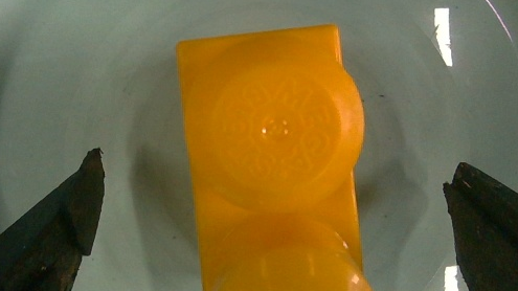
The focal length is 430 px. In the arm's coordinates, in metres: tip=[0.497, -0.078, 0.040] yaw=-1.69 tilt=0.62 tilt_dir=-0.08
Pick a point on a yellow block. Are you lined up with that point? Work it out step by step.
Yellow block: at (273, 165)
Spot straight below the gripper: (272, 186)
Offset right in the picture ~ -0.001 m
Offset up in the picture ~ 0.008 m
Picture right, in the arm's axes = (cos(yaw), sin(yaw)) = (cos(-1.69), sin(-1.69)) = (-0.119, -0.993)
Picture up, in the arm's axes = (-sin(yaw), cos(yaw)) = (0.993, -0.119)
Move = offset right * picture right + offset up * picture up = -0.001 * (-0.119, -0.993) + 0.008 * (0.993, -0.119) = (0.008, 0.000) m
Target = tip + move = (0.497, -0.078) + (0.008, 0.000) = (0.505, -0.078) m
Length of the move = sqrt(0.008**2 + 0.000**2) = 0.008 m
Lined up (within 0.02 m)? 0.008 < 0.02, so yes
